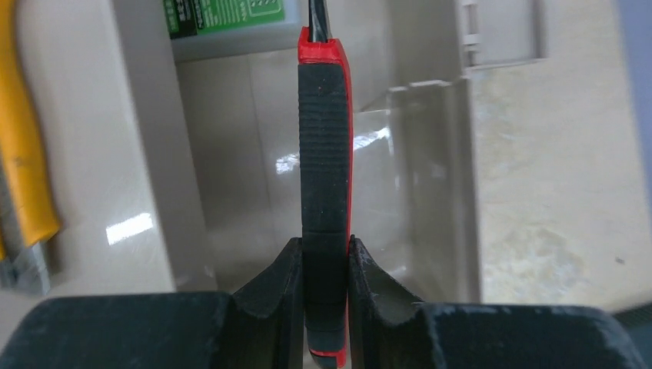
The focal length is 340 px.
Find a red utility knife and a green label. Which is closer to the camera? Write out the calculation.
Red utility knife: at (324, 74), depth ~ 9.6 cm
Green label: at (197, 17), depth ~ 21.6 cm
Comparison: 9.6 < 21.6
Closer to the camera: red utility knife
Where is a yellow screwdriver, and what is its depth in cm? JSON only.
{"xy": [21, 145], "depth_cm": 13.7}
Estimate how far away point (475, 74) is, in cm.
27.4
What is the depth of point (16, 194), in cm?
13.7
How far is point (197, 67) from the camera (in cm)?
26.0
